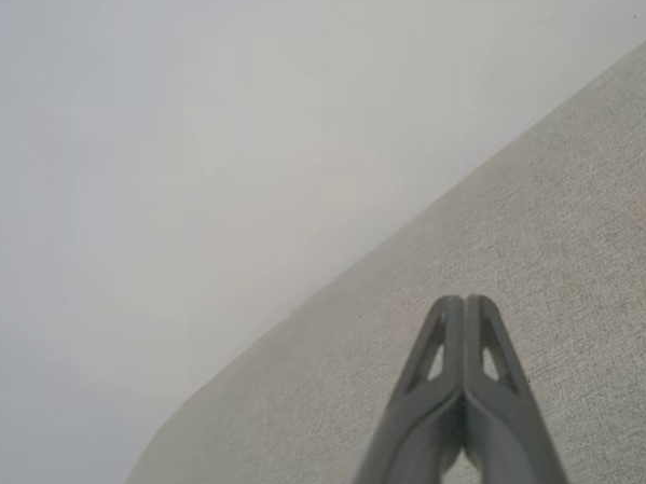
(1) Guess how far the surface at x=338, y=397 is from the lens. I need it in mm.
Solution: 368
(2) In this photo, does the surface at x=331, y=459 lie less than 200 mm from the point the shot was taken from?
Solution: nope
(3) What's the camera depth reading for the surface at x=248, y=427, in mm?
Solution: 466
